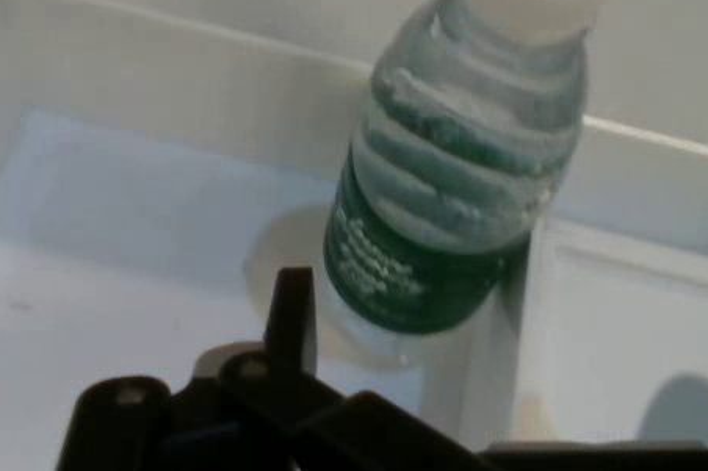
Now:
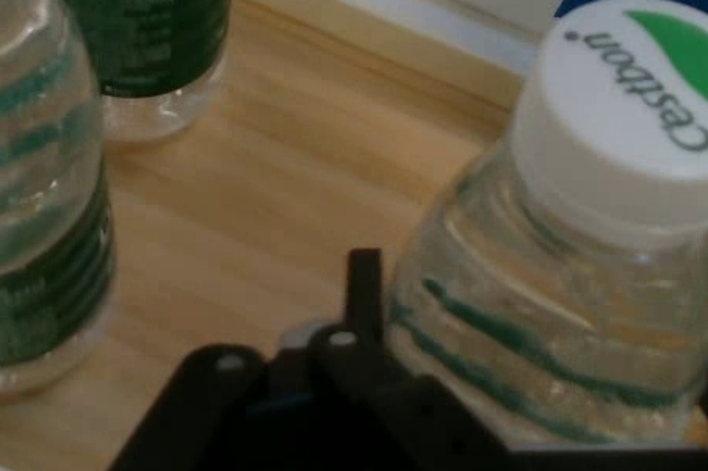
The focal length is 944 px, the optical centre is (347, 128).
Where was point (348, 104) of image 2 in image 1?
out of view
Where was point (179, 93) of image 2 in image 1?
out of view
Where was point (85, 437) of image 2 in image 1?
out of view
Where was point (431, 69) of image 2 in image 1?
out of view
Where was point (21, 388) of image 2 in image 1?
out of view
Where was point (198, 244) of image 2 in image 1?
out of view
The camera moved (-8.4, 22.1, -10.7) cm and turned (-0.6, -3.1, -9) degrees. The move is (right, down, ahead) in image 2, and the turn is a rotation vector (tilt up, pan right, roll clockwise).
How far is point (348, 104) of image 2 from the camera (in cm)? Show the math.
Same point in image 1: out of view, so can't triangulate
Depth by eye ~ 33.5 cm
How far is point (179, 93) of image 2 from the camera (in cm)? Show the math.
Same point in image 1: out of view, so can't triangulate
Depth by eye ~ 29.8 cm
